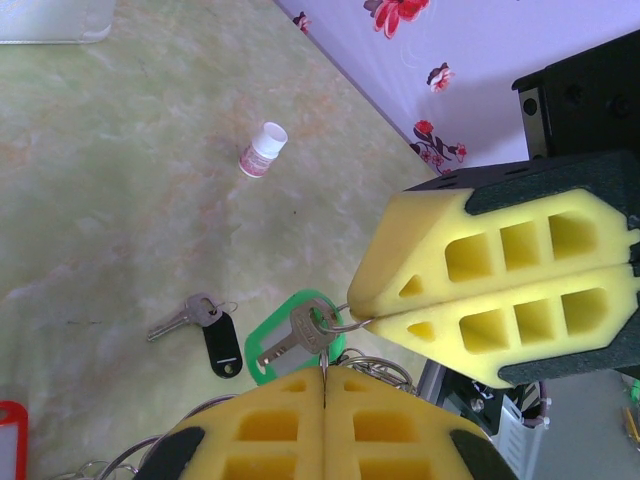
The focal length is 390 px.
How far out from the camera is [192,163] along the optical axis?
351 mm

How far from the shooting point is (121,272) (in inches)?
10.21

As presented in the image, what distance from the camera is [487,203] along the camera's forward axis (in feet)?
0.287

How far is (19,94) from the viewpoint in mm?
286

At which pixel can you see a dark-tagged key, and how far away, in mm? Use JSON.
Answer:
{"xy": [185, 316], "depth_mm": 267}

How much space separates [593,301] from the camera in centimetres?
9.4

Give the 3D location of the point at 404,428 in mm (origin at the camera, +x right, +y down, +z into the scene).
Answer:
(15, 34, 70)

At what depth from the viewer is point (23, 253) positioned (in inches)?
9.10

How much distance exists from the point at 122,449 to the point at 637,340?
23.2 centimetres

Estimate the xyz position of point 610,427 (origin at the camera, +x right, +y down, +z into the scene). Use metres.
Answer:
(0.399, 0.258, 0.534)

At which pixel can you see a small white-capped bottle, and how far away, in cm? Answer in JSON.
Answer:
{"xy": [262, 149], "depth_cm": 36.1}

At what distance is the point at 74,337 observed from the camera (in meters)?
0.223

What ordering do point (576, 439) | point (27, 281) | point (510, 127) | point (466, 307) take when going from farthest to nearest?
point (510, 127), point (576, 439), point (27, 281), point (466, 307)

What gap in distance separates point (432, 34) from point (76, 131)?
546 mm

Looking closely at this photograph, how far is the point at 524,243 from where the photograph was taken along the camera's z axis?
9.1 cm

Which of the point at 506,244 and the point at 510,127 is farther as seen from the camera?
the point at 510,127

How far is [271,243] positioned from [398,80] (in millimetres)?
463

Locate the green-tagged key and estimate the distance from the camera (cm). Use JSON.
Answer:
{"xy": [301, 339], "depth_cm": 10.6}

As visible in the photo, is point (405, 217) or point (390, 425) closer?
point (390, 425)

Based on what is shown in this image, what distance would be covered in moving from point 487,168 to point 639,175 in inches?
1.35
